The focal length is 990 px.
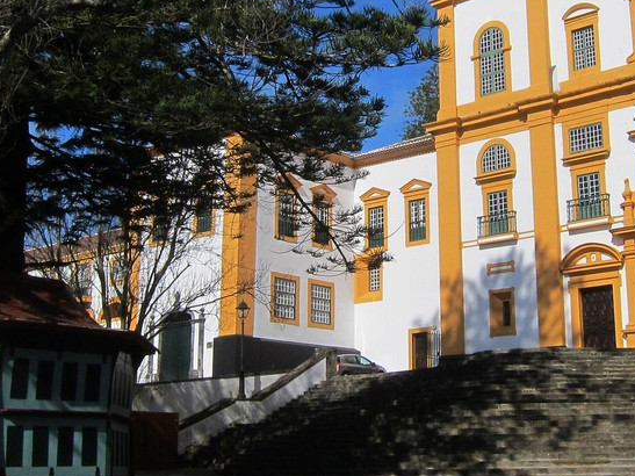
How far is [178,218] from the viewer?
18.4 meters

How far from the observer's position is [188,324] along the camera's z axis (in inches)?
1415

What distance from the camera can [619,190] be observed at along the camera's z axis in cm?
3067

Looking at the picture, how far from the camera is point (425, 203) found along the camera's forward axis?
37270 millimetres

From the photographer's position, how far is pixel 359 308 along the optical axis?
130 ft

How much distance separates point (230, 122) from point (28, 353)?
4.14 meters

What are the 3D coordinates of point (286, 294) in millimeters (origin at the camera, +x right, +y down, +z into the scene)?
(-1123, 2050, 36940)

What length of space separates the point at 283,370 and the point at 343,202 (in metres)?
13.0

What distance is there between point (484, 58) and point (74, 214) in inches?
852

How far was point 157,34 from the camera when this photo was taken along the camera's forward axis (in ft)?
40.4

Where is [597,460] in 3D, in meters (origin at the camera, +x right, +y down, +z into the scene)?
(5.20, 4.12, 18.36)

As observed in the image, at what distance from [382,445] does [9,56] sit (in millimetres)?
13710

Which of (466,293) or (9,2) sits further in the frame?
(466,293)

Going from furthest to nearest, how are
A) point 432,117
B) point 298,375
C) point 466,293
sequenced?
point 432,117, point 466,293, point 298,375

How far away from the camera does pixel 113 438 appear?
1489cm

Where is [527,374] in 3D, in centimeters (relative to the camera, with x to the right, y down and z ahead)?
(500, 323, 2346)

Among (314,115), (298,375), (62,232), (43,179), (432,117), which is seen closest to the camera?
(314,115)

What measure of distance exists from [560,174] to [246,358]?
12.4 meters

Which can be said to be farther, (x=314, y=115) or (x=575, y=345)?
(x=575, y=345)

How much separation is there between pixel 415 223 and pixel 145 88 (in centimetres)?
2532

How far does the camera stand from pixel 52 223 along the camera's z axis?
16869 millimetres

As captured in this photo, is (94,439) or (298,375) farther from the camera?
(298,375)

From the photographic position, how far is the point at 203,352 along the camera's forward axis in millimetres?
35554
